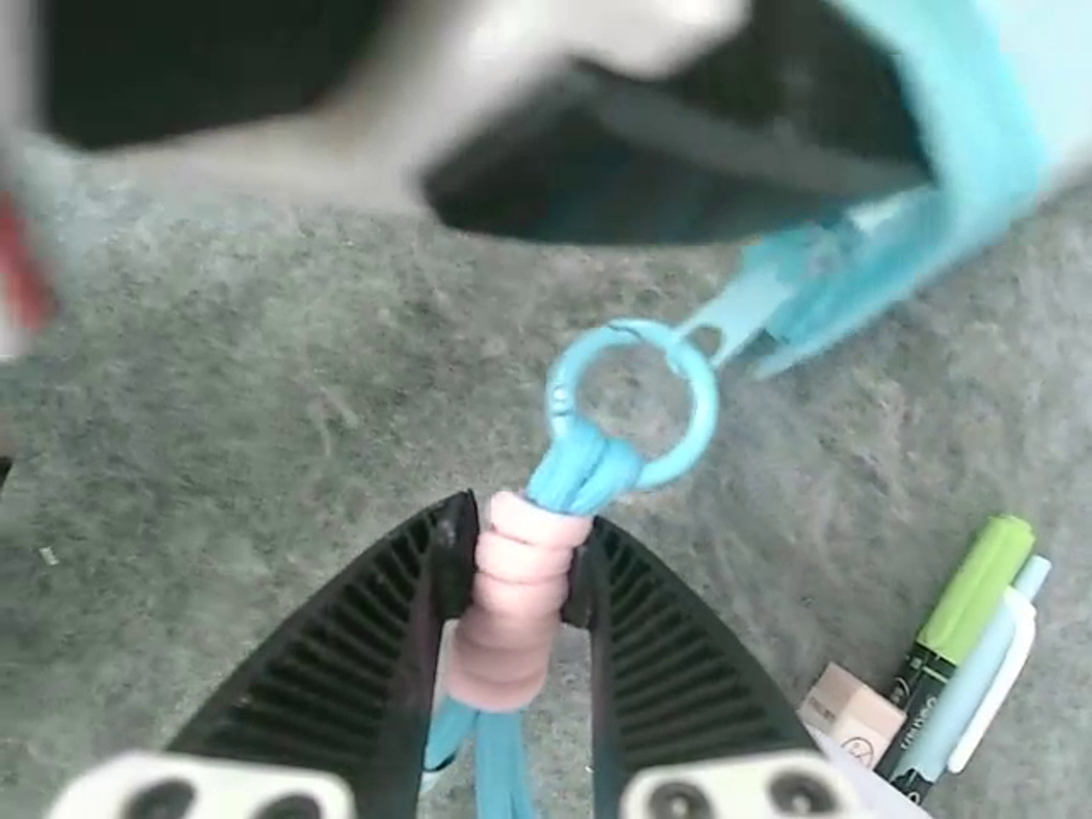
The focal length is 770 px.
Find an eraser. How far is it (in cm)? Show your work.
Pixel: (853, 710)
Endpoints: (834, 739), (870, 688)
Span in the image = sqrt((870 - 834)^2 + (739 - 688)^2) = 62 px
Actual span: about 1.5 cm
Distance from the camera = focal length * actual span / span in the image = 770 * 1.5 / 62 = 18.6 cm
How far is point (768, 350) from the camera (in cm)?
19.5
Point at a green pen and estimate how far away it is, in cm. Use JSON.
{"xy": [964, 603], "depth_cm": 19.5}
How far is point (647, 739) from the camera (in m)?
0.085
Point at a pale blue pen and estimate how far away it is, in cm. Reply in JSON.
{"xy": [987, 685], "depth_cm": 19.5}
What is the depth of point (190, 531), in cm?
18.3
